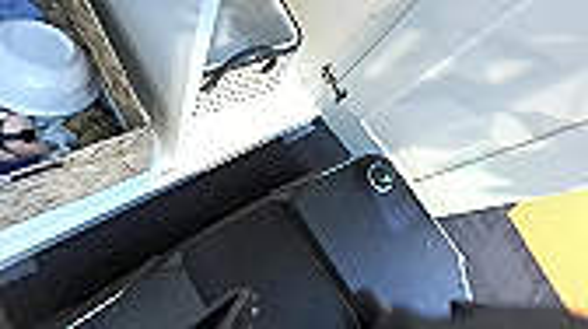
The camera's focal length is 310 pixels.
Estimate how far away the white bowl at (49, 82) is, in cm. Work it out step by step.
Real span ≈ 15.3 cm
Edges: (49, 26), (49, 117)
Apparent span = 117 - 26 = 91 px
Depth = focal length * real span / apparent span = 310 * 15.3 / 91 = 52.1 cm
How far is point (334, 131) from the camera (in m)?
0.869
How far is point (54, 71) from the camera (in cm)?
52.8
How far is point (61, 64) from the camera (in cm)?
54.1
